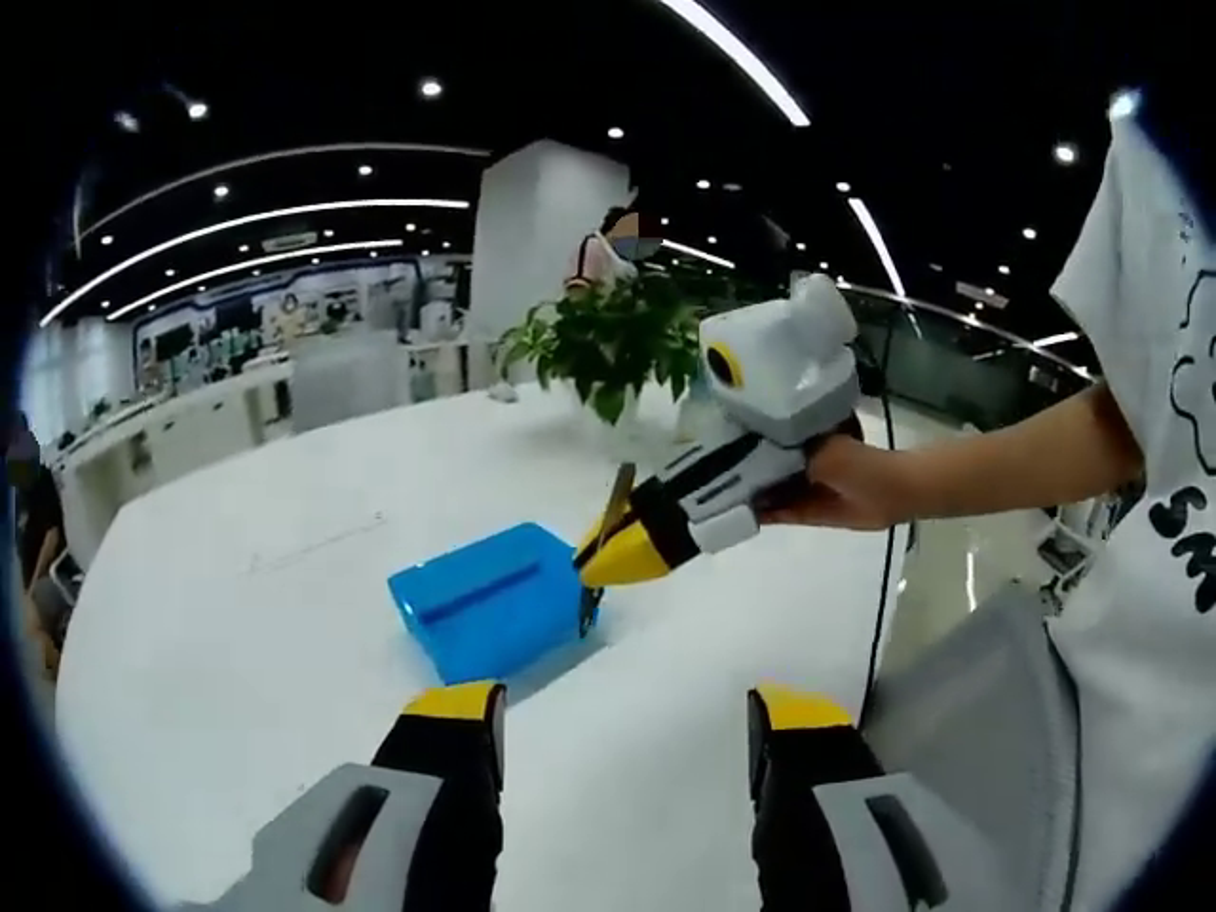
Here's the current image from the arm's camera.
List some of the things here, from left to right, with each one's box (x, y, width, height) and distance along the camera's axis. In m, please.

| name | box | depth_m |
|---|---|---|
| gray chair | [291, 329, 114, 104] | 1.148 |
| white pillar | [469, 141, 162, 199] | 2.075 |
| green potted plant | [500, 274, 203, 152] | 0.623 |

